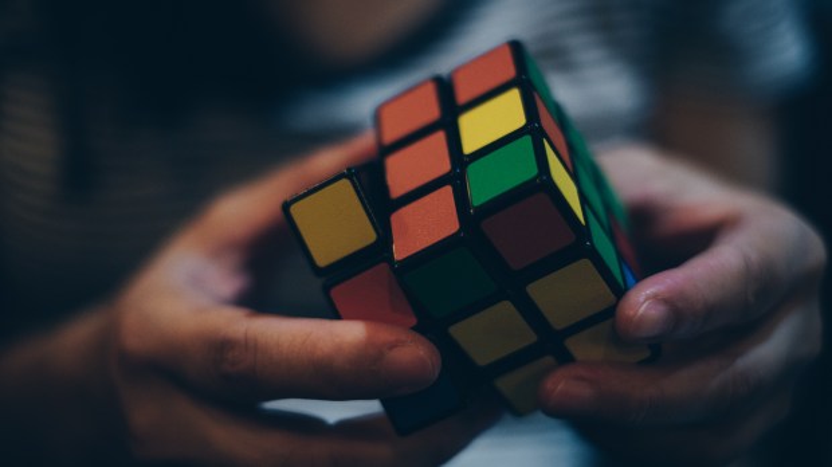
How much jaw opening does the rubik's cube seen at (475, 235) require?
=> Just about 6.3 cm.
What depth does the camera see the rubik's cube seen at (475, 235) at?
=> I'd say 18.0 cm.
